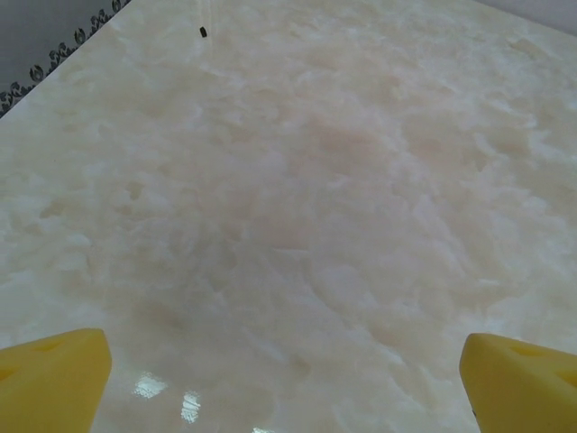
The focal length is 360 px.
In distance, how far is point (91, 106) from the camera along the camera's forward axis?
0.25 metres

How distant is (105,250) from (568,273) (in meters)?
0.30

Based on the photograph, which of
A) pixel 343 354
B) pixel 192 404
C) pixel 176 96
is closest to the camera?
pixel 192 404

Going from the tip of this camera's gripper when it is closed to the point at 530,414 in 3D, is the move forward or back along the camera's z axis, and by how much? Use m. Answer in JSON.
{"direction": "back", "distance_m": 0.025}

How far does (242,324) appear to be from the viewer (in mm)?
198

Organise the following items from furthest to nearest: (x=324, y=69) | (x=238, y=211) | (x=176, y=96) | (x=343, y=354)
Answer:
1. (x=324, y=69)
2. (x=176, y=96)
3. (x=238, y=211)
4. (x=343, y=354)

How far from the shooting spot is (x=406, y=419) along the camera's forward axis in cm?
18.6

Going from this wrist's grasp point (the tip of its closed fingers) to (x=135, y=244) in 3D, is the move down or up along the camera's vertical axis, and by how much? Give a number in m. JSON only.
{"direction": "up", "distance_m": 0.020}

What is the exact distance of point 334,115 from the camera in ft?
0.92

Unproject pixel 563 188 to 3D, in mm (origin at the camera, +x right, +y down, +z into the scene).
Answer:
(221, -24, 277)

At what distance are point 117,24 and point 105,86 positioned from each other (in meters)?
0.07

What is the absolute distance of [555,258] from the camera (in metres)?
0.25

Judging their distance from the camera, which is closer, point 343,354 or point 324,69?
point 343,354

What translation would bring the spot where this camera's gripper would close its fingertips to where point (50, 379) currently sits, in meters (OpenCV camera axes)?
(-0.048, -0.002, -0.022)

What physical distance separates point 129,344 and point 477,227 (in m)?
0.23

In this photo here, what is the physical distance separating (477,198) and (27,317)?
297mm

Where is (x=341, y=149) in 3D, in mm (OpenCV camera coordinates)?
(44, -52, 265)

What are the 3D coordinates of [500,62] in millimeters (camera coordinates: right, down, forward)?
(213, -153, 343)

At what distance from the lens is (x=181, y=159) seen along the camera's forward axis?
0.24 m

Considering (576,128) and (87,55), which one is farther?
(576,128)

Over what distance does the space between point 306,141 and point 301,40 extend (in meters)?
0.12

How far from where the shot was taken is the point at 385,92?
301mm

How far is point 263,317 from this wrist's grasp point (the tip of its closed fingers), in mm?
110

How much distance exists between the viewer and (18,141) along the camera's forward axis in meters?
0.23

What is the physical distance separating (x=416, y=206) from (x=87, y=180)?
222 millimetres

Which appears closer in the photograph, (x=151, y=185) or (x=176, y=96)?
(x=151, y=185)

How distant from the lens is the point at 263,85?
28.6 cm
